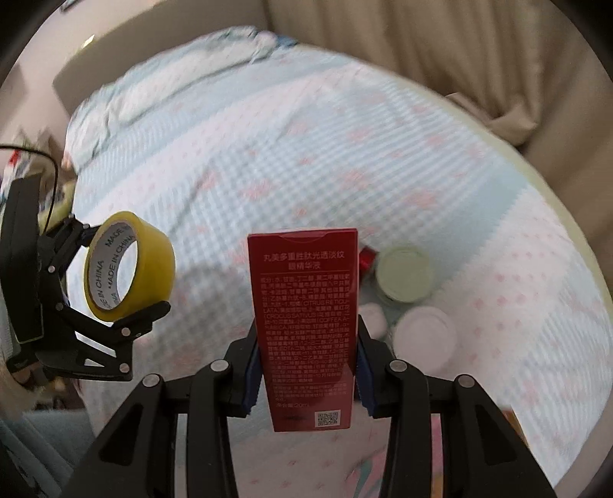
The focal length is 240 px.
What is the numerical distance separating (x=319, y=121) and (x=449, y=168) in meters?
0.242

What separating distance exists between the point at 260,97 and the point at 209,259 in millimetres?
405

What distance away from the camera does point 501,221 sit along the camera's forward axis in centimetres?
26.8

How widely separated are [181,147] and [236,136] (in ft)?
0.427

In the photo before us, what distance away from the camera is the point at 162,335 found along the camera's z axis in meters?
0.259

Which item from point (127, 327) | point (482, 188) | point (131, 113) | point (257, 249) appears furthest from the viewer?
point (131, 113)

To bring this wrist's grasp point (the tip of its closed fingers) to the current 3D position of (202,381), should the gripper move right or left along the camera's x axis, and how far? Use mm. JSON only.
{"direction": "left", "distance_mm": 36}

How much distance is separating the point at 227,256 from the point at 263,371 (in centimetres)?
22.5

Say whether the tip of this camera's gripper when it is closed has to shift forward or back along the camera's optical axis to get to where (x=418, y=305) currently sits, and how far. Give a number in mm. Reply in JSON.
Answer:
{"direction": "forward", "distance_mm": 115}

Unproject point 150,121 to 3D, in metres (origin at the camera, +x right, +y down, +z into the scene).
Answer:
(-0.466, -0.411, 0.495)

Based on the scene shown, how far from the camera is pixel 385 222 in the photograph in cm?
28.8

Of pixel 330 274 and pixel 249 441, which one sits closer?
pixel 330 274

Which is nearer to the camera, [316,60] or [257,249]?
[257,249]

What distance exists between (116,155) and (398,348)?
0.772 metres

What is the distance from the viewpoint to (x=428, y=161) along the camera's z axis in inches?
12.62

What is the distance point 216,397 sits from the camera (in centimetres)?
6.1

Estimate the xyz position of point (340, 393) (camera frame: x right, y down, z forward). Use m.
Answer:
(0.015, 0.059, 0.092)

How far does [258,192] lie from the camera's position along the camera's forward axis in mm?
327

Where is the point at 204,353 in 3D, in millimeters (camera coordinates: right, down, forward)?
(-123, 112, 247)

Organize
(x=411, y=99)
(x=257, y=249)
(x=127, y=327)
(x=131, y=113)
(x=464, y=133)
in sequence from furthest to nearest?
1. (x=131, y=113)
2. (x=411, y=99)
3. (x=464, y=133)
4. (x=127, y=327)
5. (x=257, y=249)

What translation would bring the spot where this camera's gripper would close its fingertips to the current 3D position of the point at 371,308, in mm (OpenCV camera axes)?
(67, 15, 112)

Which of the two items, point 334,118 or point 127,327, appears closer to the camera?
point 127,327

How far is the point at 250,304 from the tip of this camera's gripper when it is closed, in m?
0.153

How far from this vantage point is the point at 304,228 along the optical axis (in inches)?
11.62

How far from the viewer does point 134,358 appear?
0.248 m

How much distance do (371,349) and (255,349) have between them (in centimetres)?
4.6

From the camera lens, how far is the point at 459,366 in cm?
21.0
